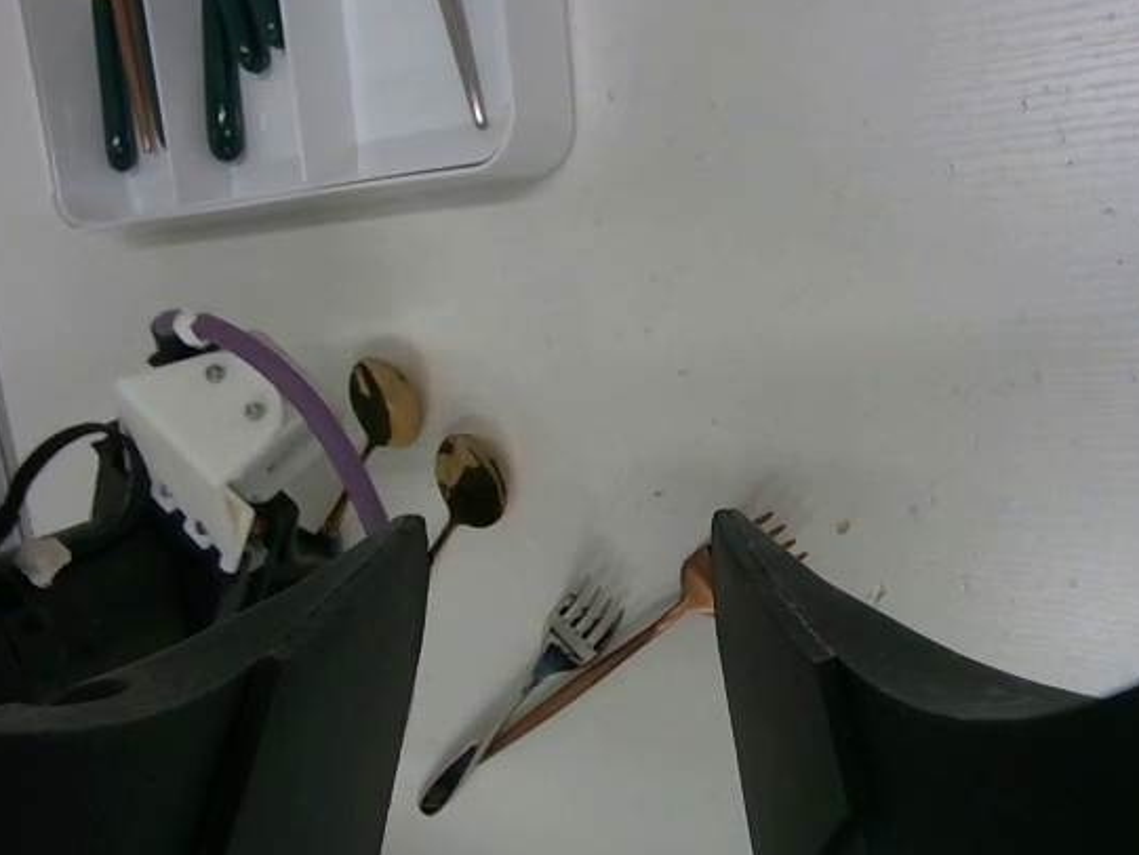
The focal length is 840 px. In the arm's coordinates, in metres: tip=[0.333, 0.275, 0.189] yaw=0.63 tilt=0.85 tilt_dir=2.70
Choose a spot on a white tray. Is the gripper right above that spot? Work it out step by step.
White tray: at (356, 110)
Going straight down, the gripper lands at: (809, 411)
Error right in the image ≈ -0.188 m
Error up in the image ≈ 0.119 m
Image right, in the arm's axes = (cos(yaw), sin(yaw)) = (cos(0.63), sin(0.63)) = (0.808, 0.589)
Image up, in the arm's axes = (-sin(yaw), cos(yaw)) = (-0.589, 0.808)
Move = error right * image right + error up * image up = -0.188 * (0.808, 0.589) + 0.119 * (-0.589, 0.808) = (-0.222, -0.015) m
Target = tip + move = (0.333, 0.275) + (-0.222, -0.015) = (0.111, 0.260) m
Distance to move = sqrt((-0.222)^2 + (-0.015)^2) = 0.223 m
Lined up (within 0.02 m)? 0.223 >= 0.02, so no
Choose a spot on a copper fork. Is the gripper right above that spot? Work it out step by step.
Copper fork: at (693, 580)
Going straight down, the gripper lands at: (809, 411)
Error right in the image ≈ -0.041 m
Error up in the image ≈ -0.067 m
Image right, in the arm's axes = (cos(yaw), sin(yaw)) = (cos(0.63), sin(0.63)) = (0.808, 0.589)
Image up, in the arm's axes = (-sin(yaw), cos(yaw)) = (-0.589, 0.808)
Move = error right * image right + error up * image up = -0.041 * (0.808, 0.589) + (-0.067) * (-0.589, 0.808) = (0.006, -0.078) m
Target = tip + move = (0.333, 0.275) + (0.006, -0.078) = (0.339, 0.197) m
Distance to move = sqrt(0.006^2 + (-0.078)^2) = 0.078 m
Lined up (within 0.02 m)? 0.078 >= 0.02, so no
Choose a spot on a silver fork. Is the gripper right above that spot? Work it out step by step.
Silver fork: at (582, 626)
Going straight down, the gripper lands at: (809, 411)
Error right in the image ≈ -0.094 m
Error up in the image ≈ -0.096 m
Image right, in the arm's axes = (cos(yaw), sin(yaw)) = (cos(0.63), sin(0.63)) = (0.808, 0.589)
Image up, in the arm's axes = (-sin(yaw), cos(yaw)) = (-0.589, 0.808)
Move = error right * image right + error up * image up = -0.094 * (0.808, 0.589) + (-0.096) * (-0.589, 0.808) = (-0.019, -0.133) m
Target = tip + move = (0.333, 0.275) + (-0.019, -0.133) = (0.314, 0.142) m
Distance to move = sqrt((-0.019)^2 + (-0.133)^2) = 0.134 m
Lined up (within 0.02 m)? 0.134 >= 0.02, so no
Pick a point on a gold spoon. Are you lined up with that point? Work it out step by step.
Gold spoon: at (470, 474)
Going straight down, the gripper lands at: (809, 411)
Error right in the image ≈ -0.137 m
Error up in the image ≈ -0.032 m
Image right, in the arm's axes = (cos(yaw), sin(yaw)) = (cos(0.63), sin(0.63)) = (0.808, 0.589)
Image up, in the arm's axes = (-sin(yaw), cos(yaw)) = (-0.589, 0.808)
Move = error right * image right + error up * image up = -0.137 * (0.808, 0.589) + (-0.032) * (-0.589, 0.808) = (-0.092, -0.107) m
Target = tip + move = (0.333, 0.275) + (-0.092, -0.107) = (0.241, 0.168) m
Distance to move = sqrt((-0.092)^2 + (-0.107)^2) = 0.141 m
Lined up (within 0.02 m)? 0.141 >= 0.02, so no
